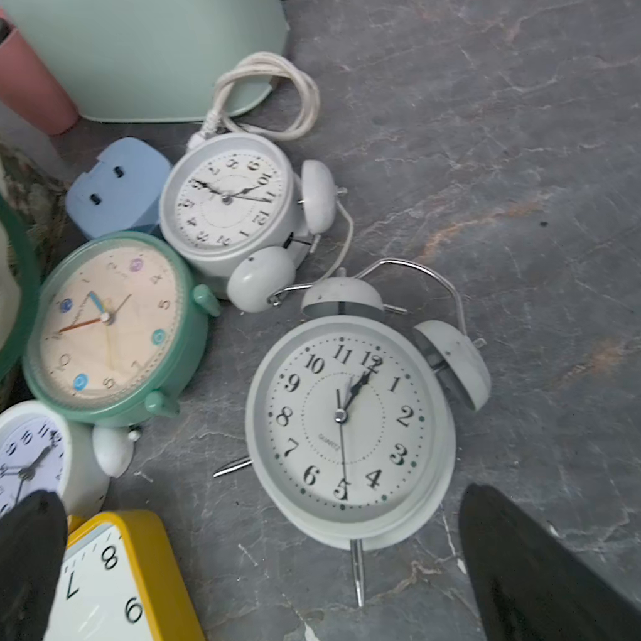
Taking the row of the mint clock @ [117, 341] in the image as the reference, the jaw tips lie below it.
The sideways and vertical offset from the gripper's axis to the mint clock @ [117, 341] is 98 millimetres to the left and 78 millimetres down.
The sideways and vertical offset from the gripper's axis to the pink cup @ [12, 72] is 242 millimetres to the left and 65 millimetres up.
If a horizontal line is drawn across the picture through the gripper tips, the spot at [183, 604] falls below it.
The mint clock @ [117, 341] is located 209 millimetres from the end effector's fingertips.
